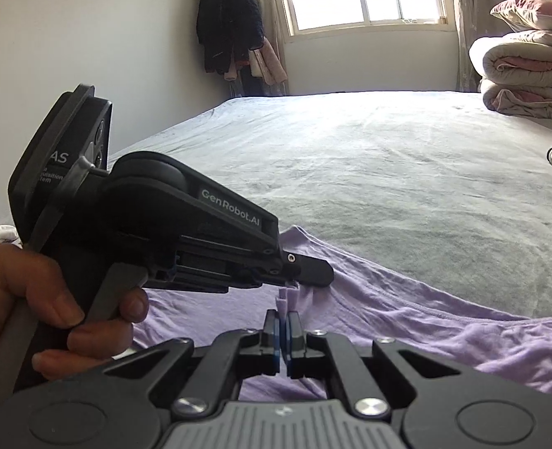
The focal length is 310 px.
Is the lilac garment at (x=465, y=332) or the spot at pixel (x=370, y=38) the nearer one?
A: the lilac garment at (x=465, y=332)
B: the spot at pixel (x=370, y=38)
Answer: A
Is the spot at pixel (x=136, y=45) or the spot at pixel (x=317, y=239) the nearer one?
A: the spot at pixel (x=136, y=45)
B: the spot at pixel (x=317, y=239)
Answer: B
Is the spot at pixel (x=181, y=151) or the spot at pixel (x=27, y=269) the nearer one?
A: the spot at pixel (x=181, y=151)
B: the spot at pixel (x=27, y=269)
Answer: B
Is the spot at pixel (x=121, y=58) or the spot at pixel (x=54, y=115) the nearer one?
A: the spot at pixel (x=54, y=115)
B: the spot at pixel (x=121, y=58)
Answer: A
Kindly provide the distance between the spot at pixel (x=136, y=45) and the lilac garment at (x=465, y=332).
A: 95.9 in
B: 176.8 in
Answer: A
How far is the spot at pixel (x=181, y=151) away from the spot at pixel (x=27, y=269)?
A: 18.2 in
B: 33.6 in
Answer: B
